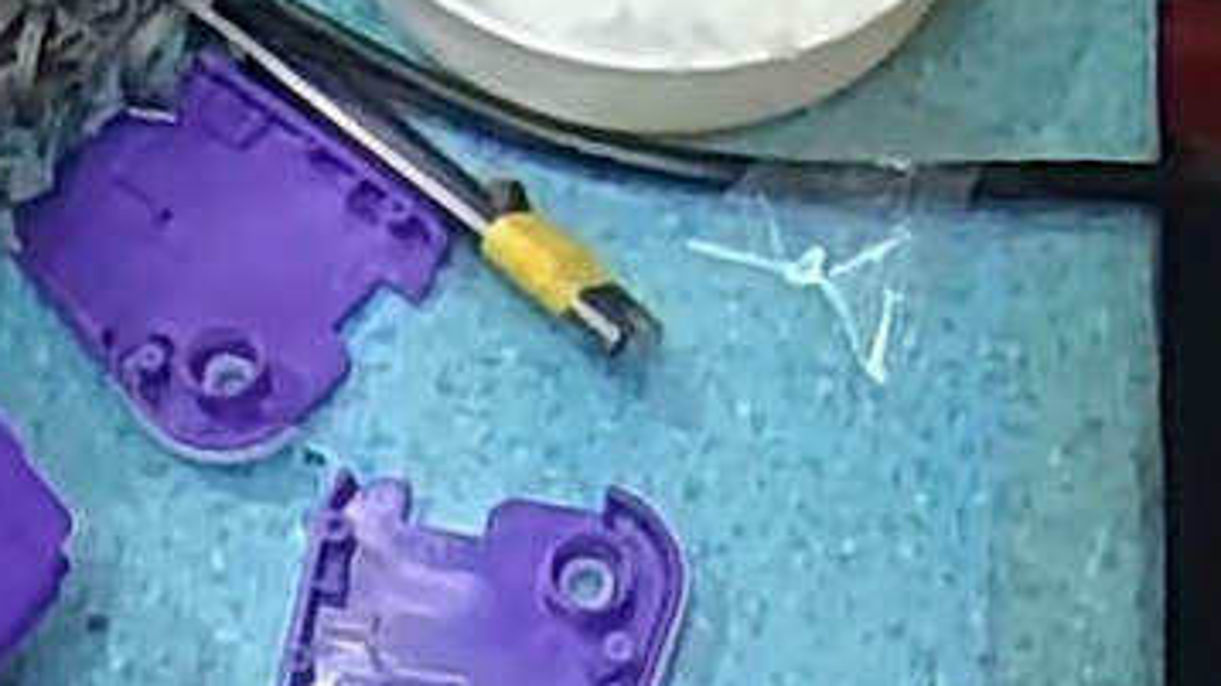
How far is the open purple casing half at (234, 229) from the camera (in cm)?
34.2
